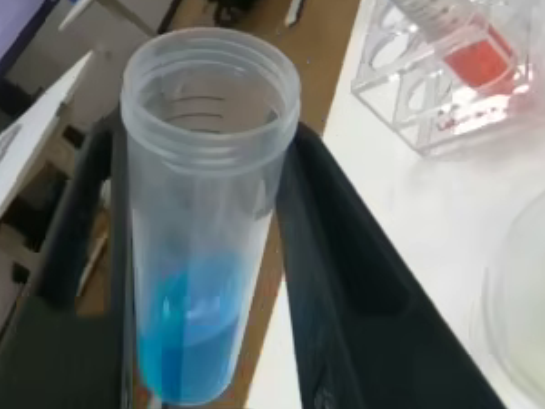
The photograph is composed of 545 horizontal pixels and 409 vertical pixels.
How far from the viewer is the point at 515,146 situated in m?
0.351

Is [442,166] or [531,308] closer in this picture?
[531,308]

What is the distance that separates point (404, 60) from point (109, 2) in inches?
116.26

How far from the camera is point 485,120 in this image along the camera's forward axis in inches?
14.14

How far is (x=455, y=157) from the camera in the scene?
0.377 meters

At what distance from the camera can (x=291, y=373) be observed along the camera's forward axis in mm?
369

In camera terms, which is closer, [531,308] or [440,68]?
[531,308]

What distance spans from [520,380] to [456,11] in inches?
6.93

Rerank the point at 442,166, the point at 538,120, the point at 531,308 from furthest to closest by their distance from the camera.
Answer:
1. the point at 442,166
2. the point at 538,120
3. the point at 531,308

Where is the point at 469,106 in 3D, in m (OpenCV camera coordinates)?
(0.109, -0.057, 0.358)

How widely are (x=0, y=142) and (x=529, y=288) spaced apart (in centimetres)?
192.4

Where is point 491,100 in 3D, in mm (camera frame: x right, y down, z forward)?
(120, -59, 356)

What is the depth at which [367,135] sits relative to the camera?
45.0 centimetres

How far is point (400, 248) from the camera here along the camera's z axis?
1.197 feet

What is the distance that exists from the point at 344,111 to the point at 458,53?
0.161 m

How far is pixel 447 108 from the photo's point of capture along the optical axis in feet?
1.219

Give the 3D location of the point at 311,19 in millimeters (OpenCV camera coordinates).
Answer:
(155, -759, 2428)

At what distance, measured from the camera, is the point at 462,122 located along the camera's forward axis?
0.367 metres

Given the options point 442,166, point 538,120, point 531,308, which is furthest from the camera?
point 442,166

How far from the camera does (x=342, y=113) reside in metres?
0.488

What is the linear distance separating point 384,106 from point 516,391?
0.711 ft

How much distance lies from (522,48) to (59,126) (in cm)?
136.3
